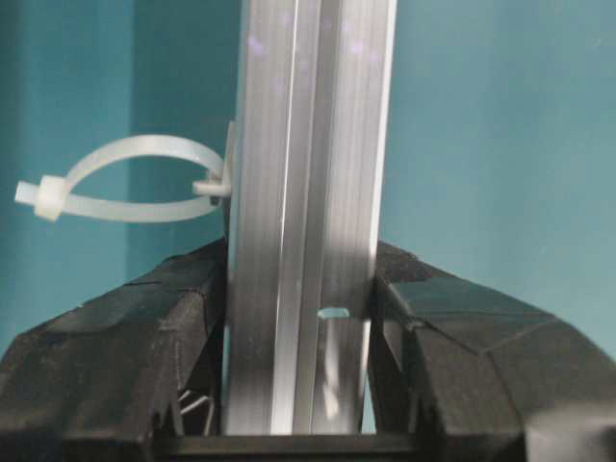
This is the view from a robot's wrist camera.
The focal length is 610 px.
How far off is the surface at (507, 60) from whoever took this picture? Close to 0.237 m.
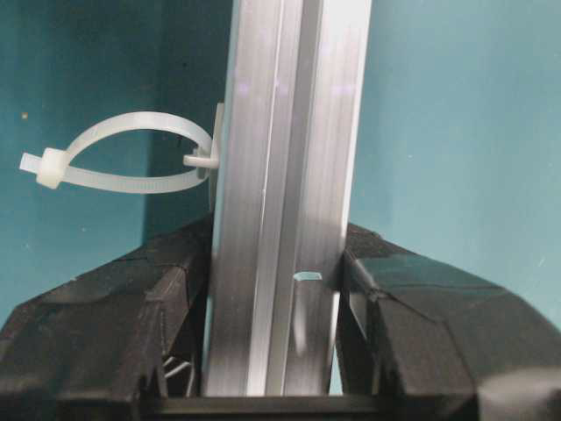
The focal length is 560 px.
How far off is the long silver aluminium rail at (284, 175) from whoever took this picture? Close to 0.111 m.
